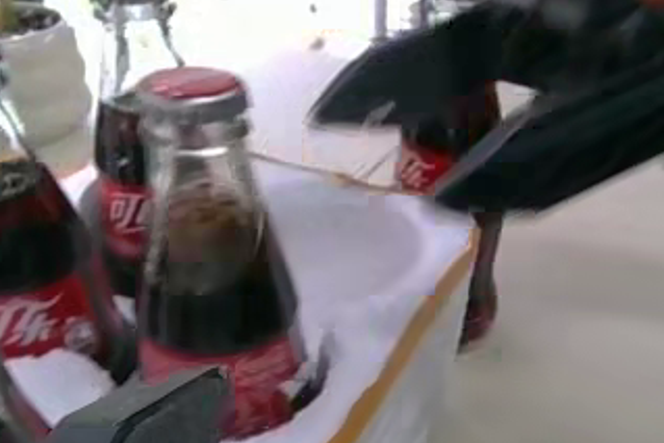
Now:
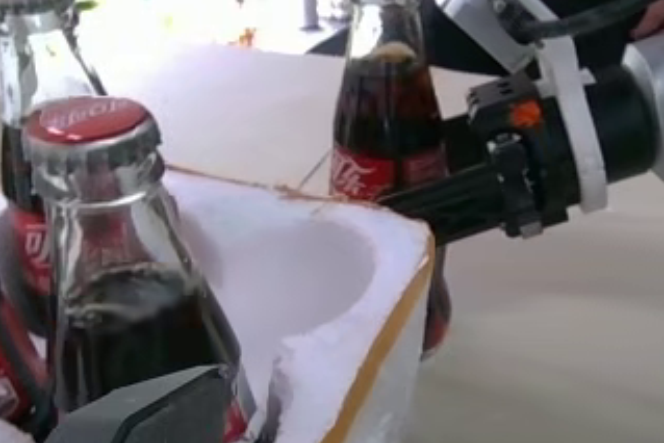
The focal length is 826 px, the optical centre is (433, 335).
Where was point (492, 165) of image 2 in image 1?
moved
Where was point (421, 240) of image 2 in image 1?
[465, 230]
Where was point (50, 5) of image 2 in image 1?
out of view
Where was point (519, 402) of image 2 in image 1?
[550, 392]
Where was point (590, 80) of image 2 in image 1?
moved
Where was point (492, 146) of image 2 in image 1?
moved
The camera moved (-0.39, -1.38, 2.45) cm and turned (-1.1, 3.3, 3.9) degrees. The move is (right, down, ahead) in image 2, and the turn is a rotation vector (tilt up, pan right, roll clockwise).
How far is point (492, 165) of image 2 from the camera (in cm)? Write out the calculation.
Same point in image 1: it moved, so can't triangulate
Depth ≈ 32.6 cm
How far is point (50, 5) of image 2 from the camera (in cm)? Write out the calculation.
Same point in image 1: out of view, so can't triangulate
Depth ≈ 25.6 cm
